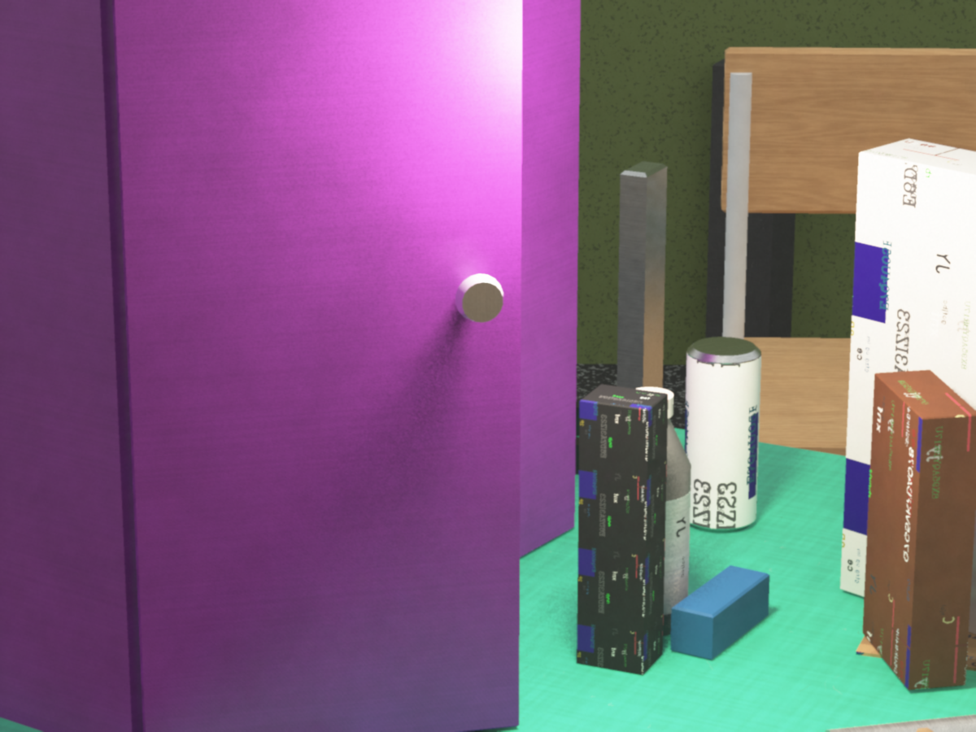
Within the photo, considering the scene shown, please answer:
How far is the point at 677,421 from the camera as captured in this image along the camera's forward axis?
4.706 metres

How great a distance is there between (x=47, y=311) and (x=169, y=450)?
10.7 cm

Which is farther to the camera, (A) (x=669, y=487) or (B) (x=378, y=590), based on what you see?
(A) (x=669, y=487)

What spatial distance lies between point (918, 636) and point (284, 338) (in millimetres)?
449

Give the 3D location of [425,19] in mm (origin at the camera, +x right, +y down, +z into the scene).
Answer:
(-34, -192, 1512)

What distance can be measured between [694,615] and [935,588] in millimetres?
159

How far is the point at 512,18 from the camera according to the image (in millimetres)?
1523

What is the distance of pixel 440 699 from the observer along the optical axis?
5.385 ft

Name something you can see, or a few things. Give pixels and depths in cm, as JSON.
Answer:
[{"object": "can", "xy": [722, 432], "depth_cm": 194.0}]

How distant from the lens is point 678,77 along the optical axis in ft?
15.885

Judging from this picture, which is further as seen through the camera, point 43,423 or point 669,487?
point 669,487

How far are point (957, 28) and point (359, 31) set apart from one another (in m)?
3.436

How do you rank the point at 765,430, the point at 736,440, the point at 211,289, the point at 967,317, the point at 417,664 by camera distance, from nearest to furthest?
1. the point at 211,289
2. the point at 417,664
3. the point at 967,317
4. the point at 736,440
5. the point at 765,430

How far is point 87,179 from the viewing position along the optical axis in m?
1.517

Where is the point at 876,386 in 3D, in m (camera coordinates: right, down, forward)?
(0.246, 0.013, 1.734)

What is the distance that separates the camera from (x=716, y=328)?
16.147ft

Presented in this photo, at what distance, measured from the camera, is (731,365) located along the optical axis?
192.5 centimetres

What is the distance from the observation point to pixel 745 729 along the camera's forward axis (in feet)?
5.445
